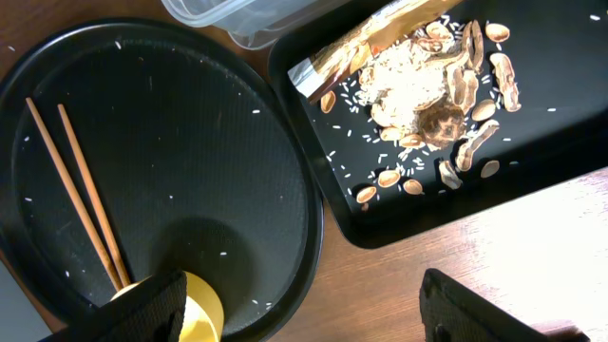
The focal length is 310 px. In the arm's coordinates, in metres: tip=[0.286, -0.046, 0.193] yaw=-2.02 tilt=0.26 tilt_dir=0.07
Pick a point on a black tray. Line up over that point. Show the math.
Black tray: at (556, 47)
Going straight down, the gripper lands at: (329, 166)
Error right in the picture ≈ 0.175 m
Error up in the picture ≈ 0.100 m
Picture right, in the arm's axes = (cos(yaw), sin(yaw)) = (cos(-2.02), sin(-2.02)) = (-0.434, -0.901)
Picture up, in the arm's axes = (-sin(yaw), cos(yaw)) = (0.901, -0.434)
Move = error right · picture right + error up · picture up = 0.175 · (-0.434, -0.901) + 0.100 · (0.901, -0.434) = (0.014, -0.201) m
Target = tip + move = (0.286, -0.046) + (0.014, -0.201) = (0.300, -0.247) m
Length of the move = √(0.014² + (-0.201)²) = 0.201 m
Lined up already (within 0.02 m)? 0.201 ≥ 0.02, so no
